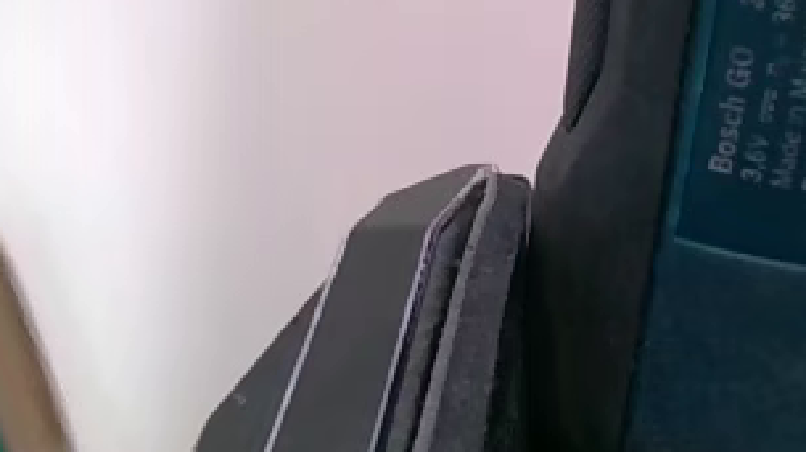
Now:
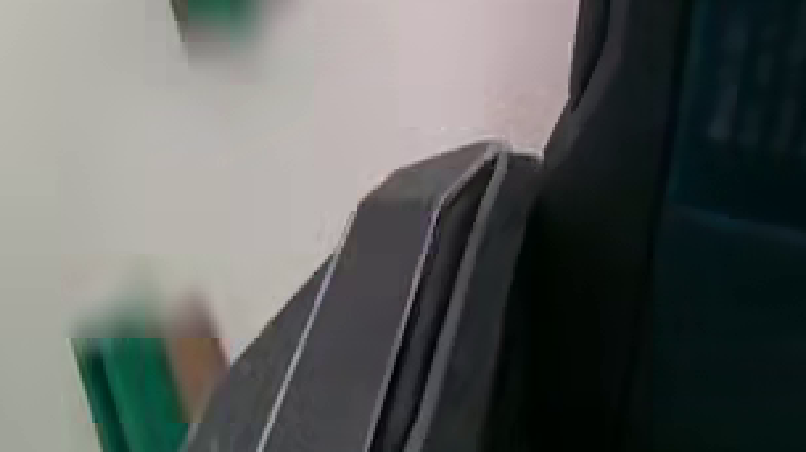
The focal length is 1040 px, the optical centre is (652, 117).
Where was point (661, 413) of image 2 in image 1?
moved
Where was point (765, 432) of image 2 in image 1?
moved
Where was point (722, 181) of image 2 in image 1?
moved
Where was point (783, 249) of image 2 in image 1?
moved
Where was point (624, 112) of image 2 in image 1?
on the gripper
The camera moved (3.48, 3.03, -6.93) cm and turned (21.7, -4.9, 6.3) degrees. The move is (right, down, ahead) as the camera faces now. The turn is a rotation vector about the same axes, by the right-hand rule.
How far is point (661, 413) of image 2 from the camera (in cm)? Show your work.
Match in image 1: it moved, so can't triangulate
Depth by eye ≈ 7.4 cm
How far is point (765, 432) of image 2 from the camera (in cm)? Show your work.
Match in image 1: it moved, so can't triangulate
Depth by eye ≈ 7.3 cm
